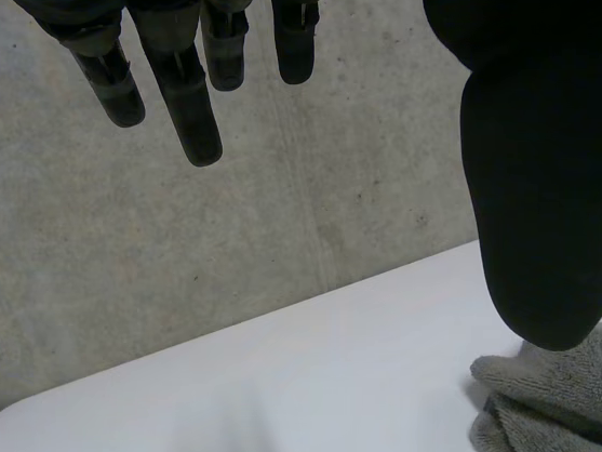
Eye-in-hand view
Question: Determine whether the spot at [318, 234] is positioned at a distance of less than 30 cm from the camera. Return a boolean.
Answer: false

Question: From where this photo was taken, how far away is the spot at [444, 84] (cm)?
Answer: It's roughly 75.7 cm from the lens.

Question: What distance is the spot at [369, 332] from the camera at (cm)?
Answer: The depth is 61.2 cm.

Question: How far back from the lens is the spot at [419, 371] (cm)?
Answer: Approximately 50.8 cm.

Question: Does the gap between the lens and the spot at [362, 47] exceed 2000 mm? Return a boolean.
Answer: false

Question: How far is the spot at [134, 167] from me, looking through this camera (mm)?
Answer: Depth: 644 mm.

